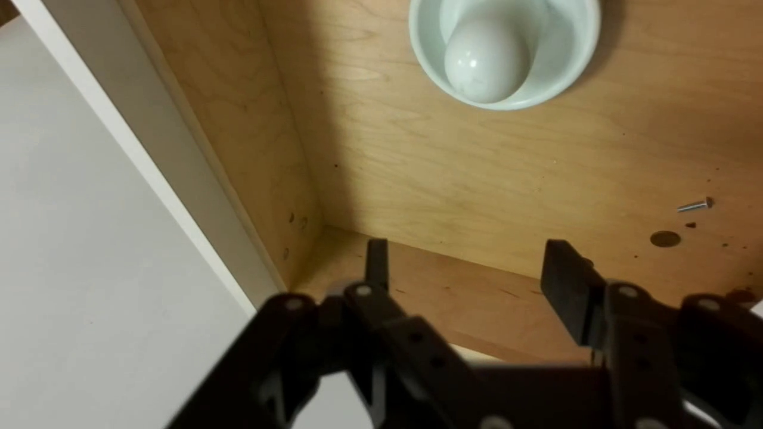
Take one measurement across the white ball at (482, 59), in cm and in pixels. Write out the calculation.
Physical size ≈ 3.8 cm
Edges: (444, 59), (529, 59)
Size in pixels = 529 - 444 = 85 px
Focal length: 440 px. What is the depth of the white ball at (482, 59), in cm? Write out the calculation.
Distance = focal length × physical size / size in pixels = 440 × 3.8 / 85 = 19.7 cm
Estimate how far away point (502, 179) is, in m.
0.332
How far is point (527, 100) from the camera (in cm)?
24.7
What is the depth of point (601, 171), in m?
0.295
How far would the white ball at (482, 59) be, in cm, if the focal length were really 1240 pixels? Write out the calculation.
Distance = focal length × physical size / size in pixels = 1240 × 3.8 / 85 = 55.4 cm
